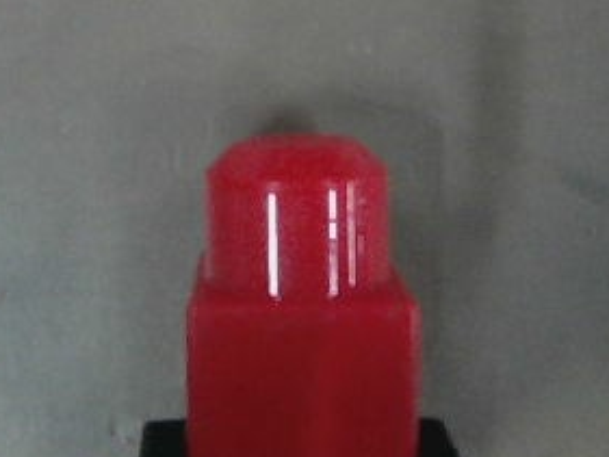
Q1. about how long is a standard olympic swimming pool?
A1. 50 metres

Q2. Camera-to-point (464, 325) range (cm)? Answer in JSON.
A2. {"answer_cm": 16.8}

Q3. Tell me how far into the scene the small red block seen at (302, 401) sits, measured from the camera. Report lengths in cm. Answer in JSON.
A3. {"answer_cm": 13.8}

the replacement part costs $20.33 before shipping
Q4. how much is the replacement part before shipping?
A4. $20.33

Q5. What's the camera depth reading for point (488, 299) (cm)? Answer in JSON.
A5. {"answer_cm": 16.7}

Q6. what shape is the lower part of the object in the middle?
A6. boxy, with straight sides

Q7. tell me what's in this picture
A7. a shiny red plastic-looking piece with a narrower rounded top sits in front of a plain grey surface, with small black parts at the bottom edge.

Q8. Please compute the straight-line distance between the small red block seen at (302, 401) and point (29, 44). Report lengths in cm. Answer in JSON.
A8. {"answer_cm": 6.8}

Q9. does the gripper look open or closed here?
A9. i can't tell for sure, since only small dark bits that may be the gripper show at the bottom edge.

